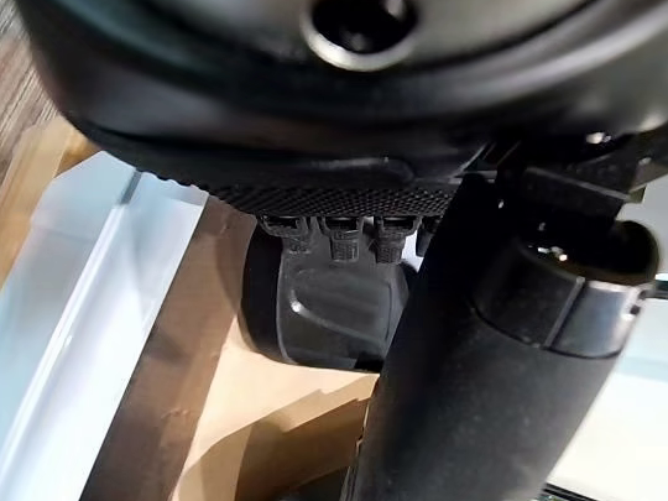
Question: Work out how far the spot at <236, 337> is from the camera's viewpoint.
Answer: 29.2 cm

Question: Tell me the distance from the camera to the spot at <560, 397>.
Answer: 5.9 cm

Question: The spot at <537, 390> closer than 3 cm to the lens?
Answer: no

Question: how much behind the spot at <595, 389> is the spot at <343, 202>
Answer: 3.0 cm

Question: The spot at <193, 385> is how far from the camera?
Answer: 29.1 cm

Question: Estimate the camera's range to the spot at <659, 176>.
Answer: 5.6 cm

